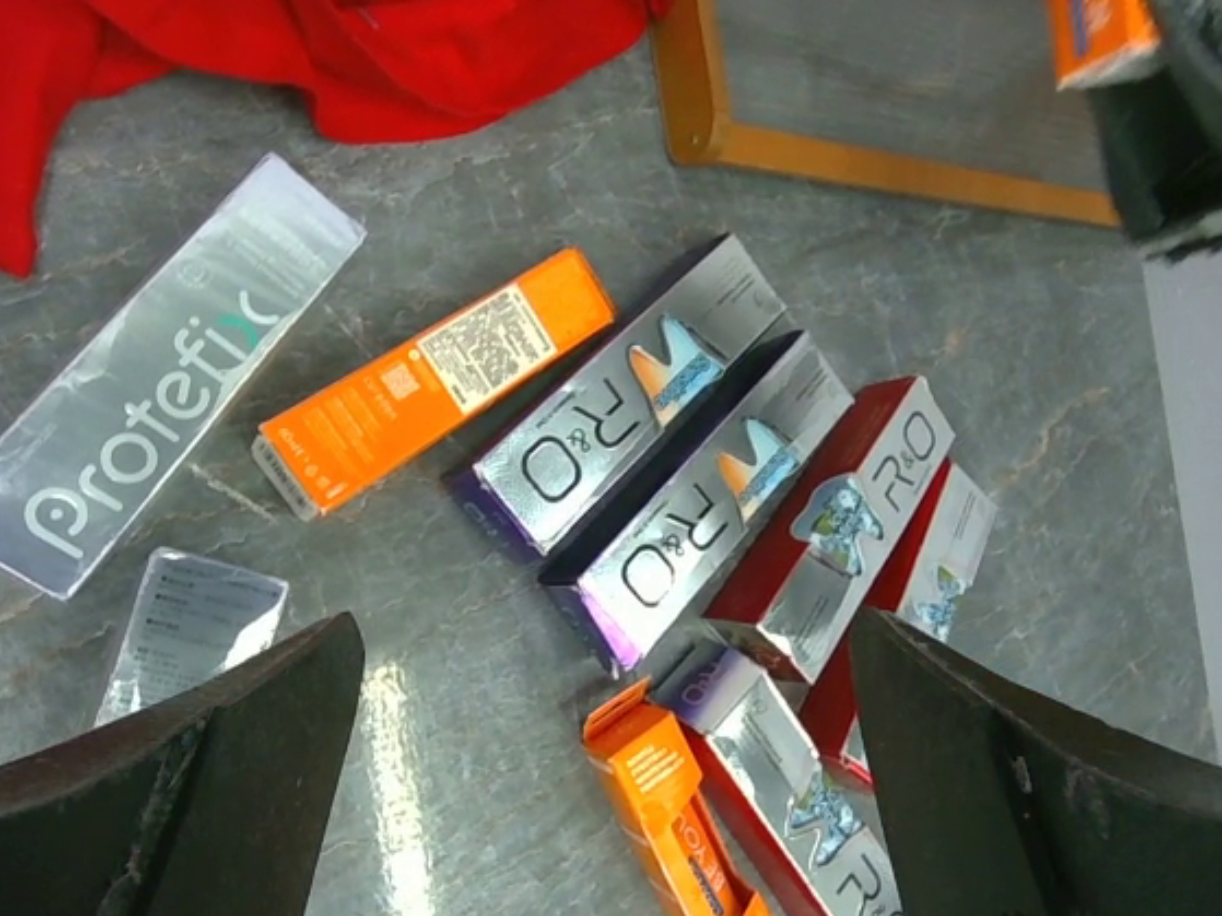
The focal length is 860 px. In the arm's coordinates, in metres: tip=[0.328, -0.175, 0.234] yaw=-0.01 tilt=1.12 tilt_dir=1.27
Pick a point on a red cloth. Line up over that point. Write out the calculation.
Red cloth: pixel (390, 71)
Going straight down, the gripper lands at: (326, 656)
Offset right in the picture ≈ 0.007 m
Offset up in the picture ≈ 0.240 m
Picture right, in the arm's axes = (cos(yaw), sin(yaw)) = (cos(-0.01), sin(-0.01)) = (1.000, -0.010)
Picture up, in the arm's axes = (-sin(yaw), cos(yaw)) = (0.010, 1.000)
Move = offset right · picture right + offset up · picture up = 0.007 · (1.000, -0.010) + 0.240 · (0.010, 1.000) = (0.009, 0.240) m
Goal = tip + move = (0.328, -0.175) + (0.009, 0.240) = (0.337, 0.065) m
Length of the move = √(0.009² + 0.240²) = 0.240 m
Lined up before moving (within 0.02 m)? 0.240 ≥ 0.02, so no
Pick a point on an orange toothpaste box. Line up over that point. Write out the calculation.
Orange toothpaste box: pixel (1105, 38)
Going straight down, the gripper lands at: (326, 656)
Offset right in the picture ≈ 0.213 m
Offset up in the picture ≈ 0.214 m
Picture right, in the arm's axes = (cos(yaw), sin(yaw)) = (cos(-0.01), sin(-0.01)) = (1.000, -0.010)
Picture up, in the arm's axes = (-sin(yaw), cos(yaw)) = (0.010, 1.000)
Move = offset right · picture right + offset up · picture up = 0.213 · (1.000, -0.010) + 0.214 · (0.010, 1.000) = (0.215, 0.212) m
Goal = tip + move = (0.328, -0.175) + (0.215, 0.212) = (0.543, 0.037) m
Length of the move = √(0.215² + 0.212²) = 0.302 m
Lined up before moving (within 0.02 m)? 0.302 ≥ 0.02, so no
